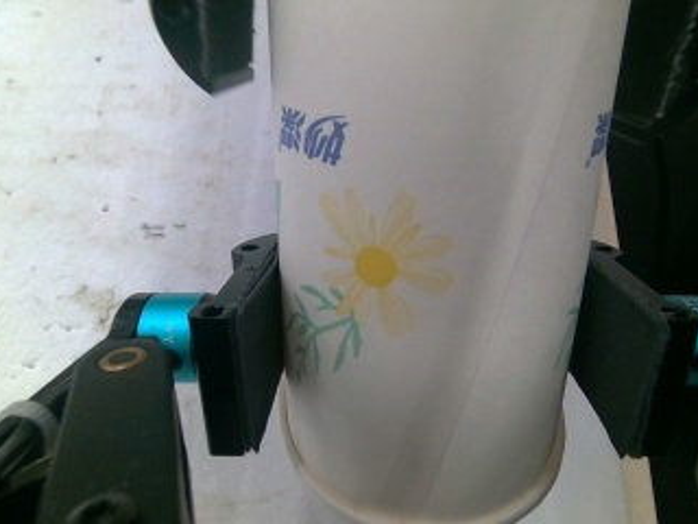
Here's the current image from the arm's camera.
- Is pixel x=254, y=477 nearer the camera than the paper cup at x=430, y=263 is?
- No.
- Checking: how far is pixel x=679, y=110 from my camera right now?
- Roughly 7.8 centimetres.
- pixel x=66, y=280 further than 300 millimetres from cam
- No.
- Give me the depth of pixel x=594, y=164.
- Roughly 5.8 centimetres.
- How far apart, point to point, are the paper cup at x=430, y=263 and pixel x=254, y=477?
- Roughly 12.2 centimetres.
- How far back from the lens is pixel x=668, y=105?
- Roughly 7.8 centimetres.
